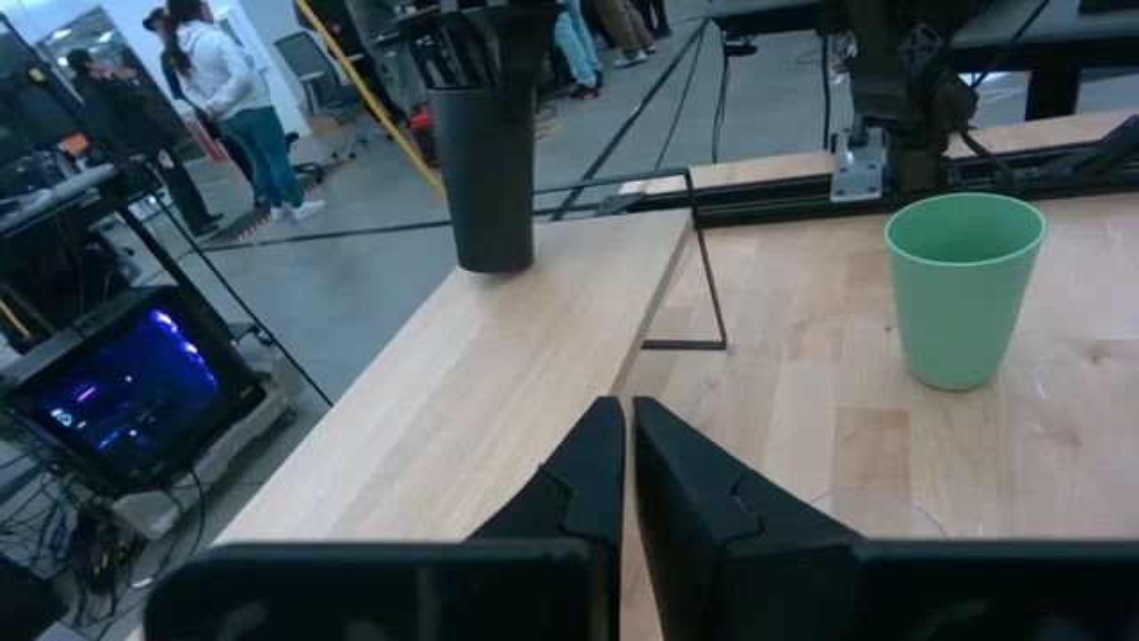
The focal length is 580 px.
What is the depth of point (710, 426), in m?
0.463
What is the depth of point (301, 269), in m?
3.436
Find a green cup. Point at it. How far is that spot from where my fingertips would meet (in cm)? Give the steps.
Where the fingertips would meet: pixel (627, 427), depth ≈ 11.0 cm
Green cup: pixel (963, 237), depth ≈ 39.6 cm
Ahead = object depth - fingertip depth = 39.6 - 11.0 = 28.6 cm
Right of the fingertips ≈ 26.1 cm
Down from the fingertips ≈ -8.1 cm
Distance = √(ahead² + right² + down²) = √(28.6² + 26.1² + (-8.1)²) = 39.6 cm
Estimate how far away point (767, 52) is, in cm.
381.7
